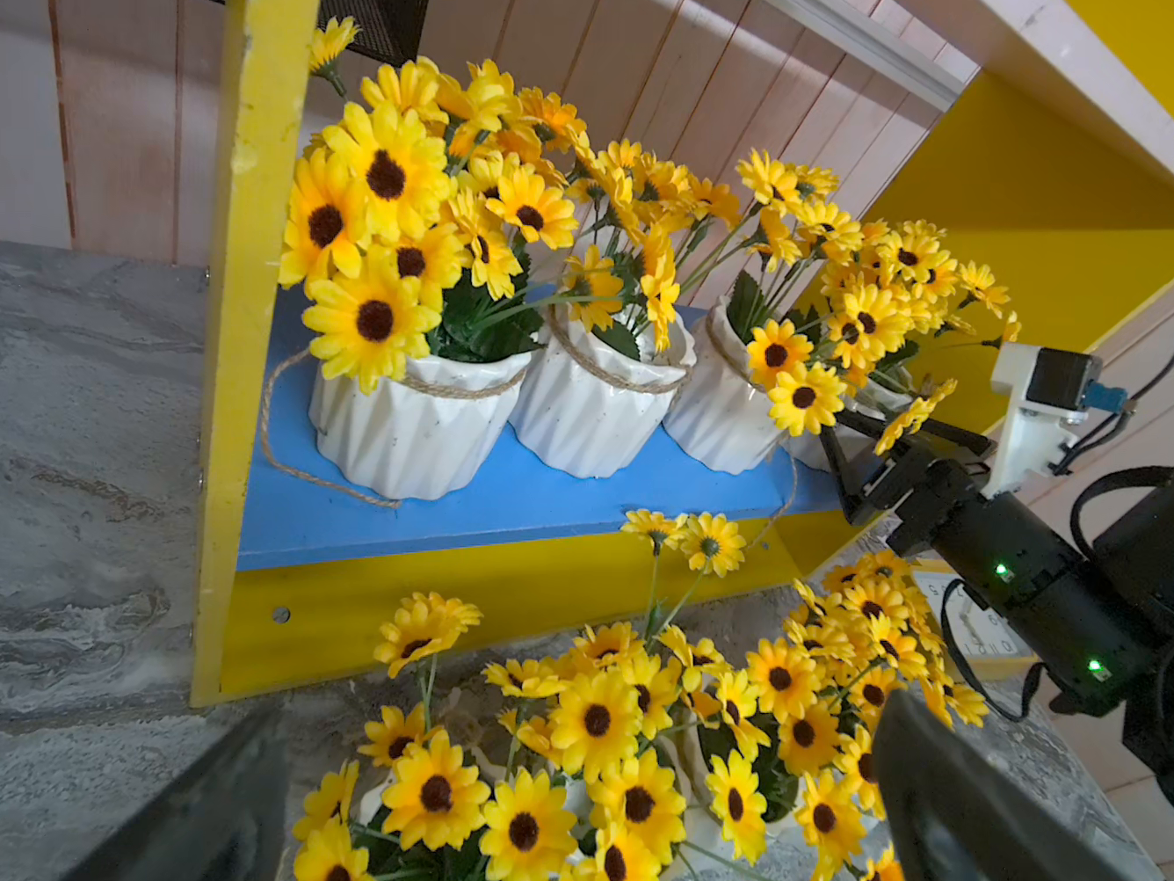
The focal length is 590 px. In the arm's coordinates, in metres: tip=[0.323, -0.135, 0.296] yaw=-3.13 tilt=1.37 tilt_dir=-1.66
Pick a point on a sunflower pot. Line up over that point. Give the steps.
Sunflower pot: pixel (593, 404)
Where the gripper would land: below the image
Error right in the image ≈ 0.046 m
Error up in the image ≈ 0.183 m
Image right, in the arm's axes = (cos(yaw), sin(yaw)) = (cos(-3.13), sin(-3.13)) = (-1.000, -0.012)
Image up, in the arm's axes = (-sin(yaw), cos(yaw)) = (0.012, -1.000)
Move = error right × image right + error up × image up = 0.046 × (-1.000, -0.012) + 0.183 × (0.012, -1.000) = (-0.044, -0.184) m
Target = tip + move = (0.323, -0.135) + (-0.044, -0.184) = (0.279, -0.319) m
Length of the move = √((-0.044)² + (-0.184)²) = 0.189 m
Lined up to begin with (within 0.02 m)? 0.189 ≥ 0.02, so no
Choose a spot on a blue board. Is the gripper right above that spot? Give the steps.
Blue board: pixel (523, 499)
Where the gripper would land: below the image
Error right in the image ≈ 0.029 m
Error up in the image ≈ 0.161 m
Image right, in the arm's axes = (cos(yaw), sin(yaw)) = (cos(-3.13), sin(-3.13)) = (-1.000, -0.012)
Image up, in the arm's axes = (-sin(yaw), cos(yaw)) = (0.012, -1.000)
Move = error right × image right + error up × image up = 0.029 × (-1.000, -0.012) + 0.161 × (0.012, -1.000) = (-0.027, -0.161) m
Target = tip + move = (0.323, -0.135) + (-0.027, -0.161) = (0.296, -0.296) m
Length of the move = √((-0.027)² + (-0.161)²) = 0.163 m
Lined up (within 0.02 m)? 0.163 ≥ 0.02, so no
